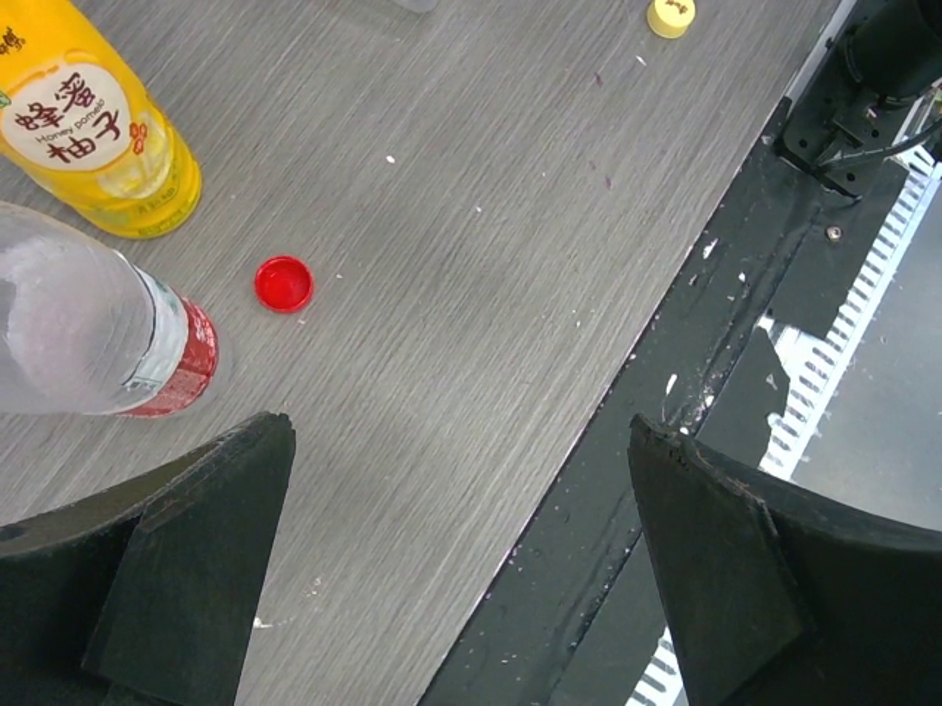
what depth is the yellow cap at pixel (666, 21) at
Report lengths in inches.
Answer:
15.1 in.
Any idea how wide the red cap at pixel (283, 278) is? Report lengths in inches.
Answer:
1.3 in.
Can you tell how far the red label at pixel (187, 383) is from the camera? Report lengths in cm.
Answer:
25.5 cm.
